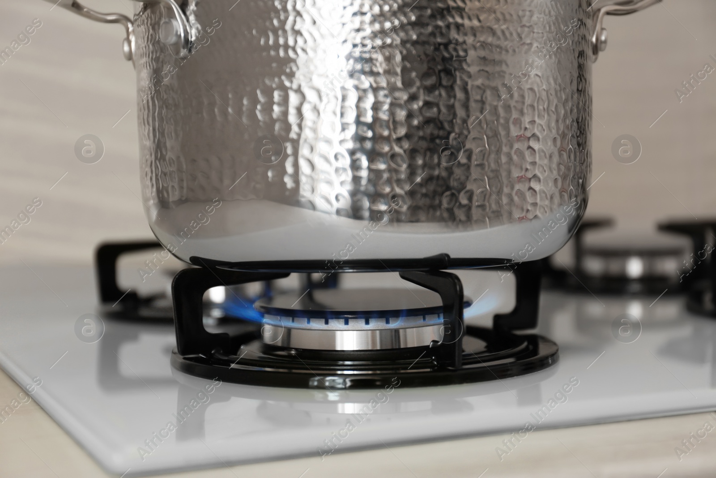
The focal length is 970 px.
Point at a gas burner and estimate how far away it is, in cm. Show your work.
Pixel: (361, 334)
Endpoints: (177, 334), (556, 345)
Apparent size = √((556 − 177)² + (345 − 334)²) = 379 px
Real size ≈ 17.0 cm
Depth = focal length × real size ÷ apparent size = 970 × 17.0 ÷ 379 = 43.5 cm
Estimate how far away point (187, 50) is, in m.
0.431
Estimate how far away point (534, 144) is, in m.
0.437
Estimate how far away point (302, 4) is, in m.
0.407
